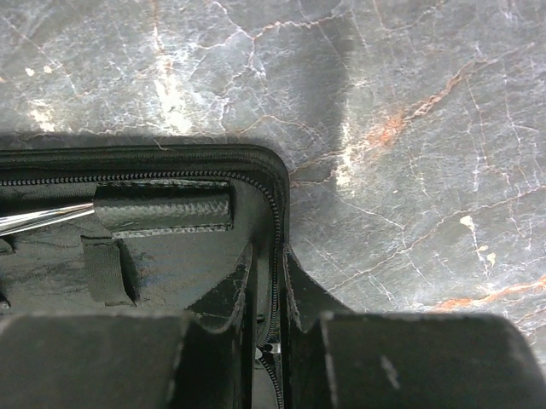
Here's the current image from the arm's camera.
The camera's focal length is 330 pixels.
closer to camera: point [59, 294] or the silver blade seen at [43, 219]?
silver blade seen at [43, 219]
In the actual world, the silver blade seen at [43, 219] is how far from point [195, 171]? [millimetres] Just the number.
76
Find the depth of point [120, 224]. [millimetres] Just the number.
143
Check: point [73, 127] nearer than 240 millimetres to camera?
Yes
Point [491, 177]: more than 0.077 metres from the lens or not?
Yes
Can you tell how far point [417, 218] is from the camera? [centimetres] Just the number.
14
